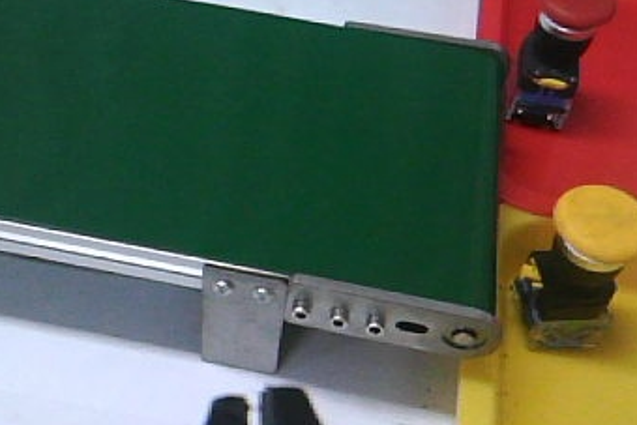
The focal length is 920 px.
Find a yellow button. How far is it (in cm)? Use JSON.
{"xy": [606, 225], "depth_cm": 36.0}
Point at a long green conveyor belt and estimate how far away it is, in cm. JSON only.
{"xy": [186, 131], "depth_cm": 39.2}
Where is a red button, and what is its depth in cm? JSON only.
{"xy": [577, 0], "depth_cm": 44.9}
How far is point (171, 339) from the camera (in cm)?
40.6
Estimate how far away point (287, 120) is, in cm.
39.9
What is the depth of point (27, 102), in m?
0.397
